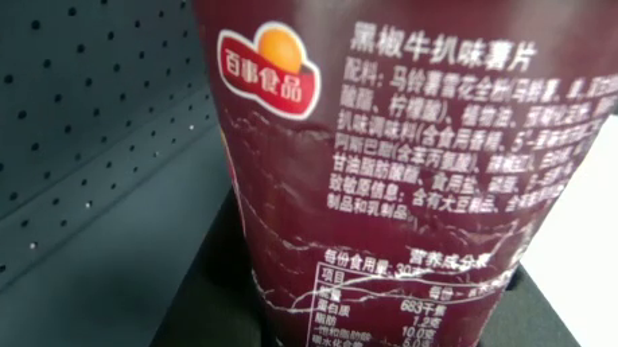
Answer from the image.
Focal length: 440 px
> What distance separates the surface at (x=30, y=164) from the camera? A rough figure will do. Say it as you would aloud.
eleven inches
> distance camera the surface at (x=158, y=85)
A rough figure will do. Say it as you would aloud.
fifteen inches
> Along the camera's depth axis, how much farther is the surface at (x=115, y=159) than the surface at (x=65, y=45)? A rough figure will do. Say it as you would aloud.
three inches
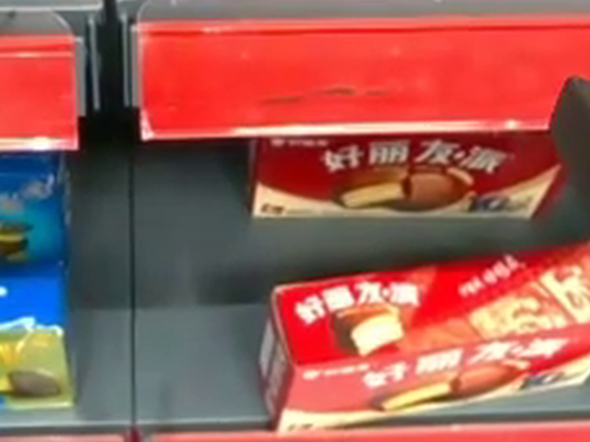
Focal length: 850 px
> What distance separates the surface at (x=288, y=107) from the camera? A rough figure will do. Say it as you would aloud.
eleven inches
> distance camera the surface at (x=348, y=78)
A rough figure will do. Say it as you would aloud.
eleven inches
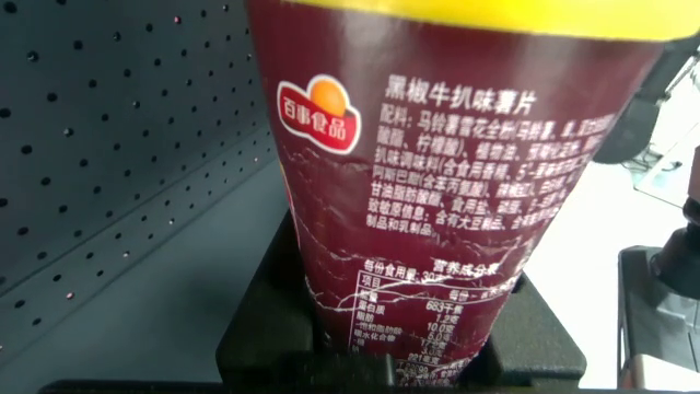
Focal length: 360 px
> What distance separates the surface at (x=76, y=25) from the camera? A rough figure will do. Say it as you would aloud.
eight inches
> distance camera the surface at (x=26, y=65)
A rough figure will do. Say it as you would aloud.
eight inches
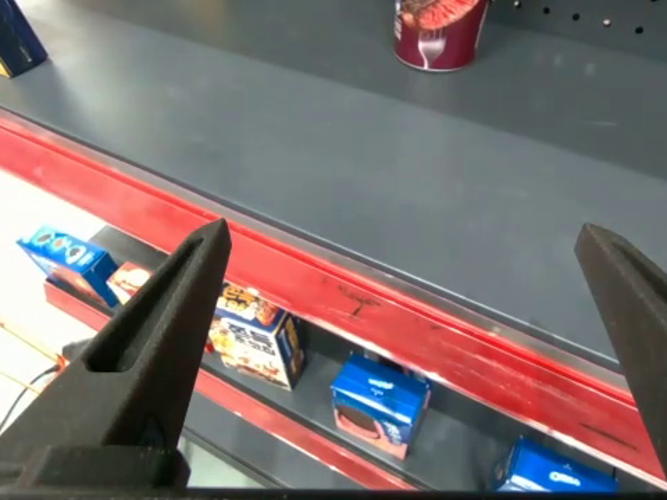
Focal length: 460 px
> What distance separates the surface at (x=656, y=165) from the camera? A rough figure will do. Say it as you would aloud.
twelve inches
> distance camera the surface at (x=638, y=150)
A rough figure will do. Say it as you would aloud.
twelve inches
